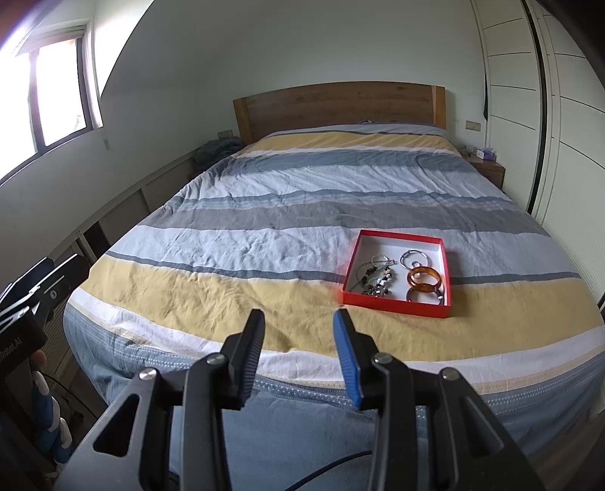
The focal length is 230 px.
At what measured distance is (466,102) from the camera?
4.313 feet

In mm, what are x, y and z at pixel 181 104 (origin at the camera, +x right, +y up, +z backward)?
(-1102, 1399, -1630)

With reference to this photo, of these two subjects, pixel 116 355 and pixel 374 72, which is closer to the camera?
pixel 116 355

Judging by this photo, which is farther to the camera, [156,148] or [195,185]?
[156,148]

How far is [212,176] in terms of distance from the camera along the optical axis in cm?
125.6

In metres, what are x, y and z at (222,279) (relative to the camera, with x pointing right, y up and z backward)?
(-0.182, -0.059, -0.527)

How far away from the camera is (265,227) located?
700 mm

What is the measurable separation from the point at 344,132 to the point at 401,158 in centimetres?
53.8

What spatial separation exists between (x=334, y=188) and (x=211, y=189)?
2.033 feet

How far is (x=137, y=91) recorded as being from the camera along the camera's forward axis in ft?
3.643

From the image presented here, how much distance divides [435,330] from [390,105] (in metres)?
1.864

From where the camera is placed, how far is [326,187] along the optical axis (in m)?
0.867

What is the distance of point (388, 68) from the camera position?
1.340 metres

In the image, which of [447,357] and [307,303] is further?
[307,303]

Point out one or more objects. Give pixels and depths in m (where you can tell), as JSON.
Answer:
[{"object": "shallow red box", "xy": [395, 304], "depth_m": 0.378}, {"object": "wooden headboard", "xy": [340, 107], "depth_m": 1.628}, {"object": "amber bangle", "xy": [424, 278]}, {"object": "nightstand", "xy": [487, 170], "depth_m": 1.321}, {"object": "bed", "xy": [264, 241], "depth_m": 0.635}]

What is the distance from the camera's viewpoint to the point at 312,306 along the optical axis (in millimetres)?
422

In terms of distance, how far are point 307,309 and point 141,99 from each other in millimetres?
1953

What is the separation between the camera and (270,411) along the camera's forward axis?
0.243 meters
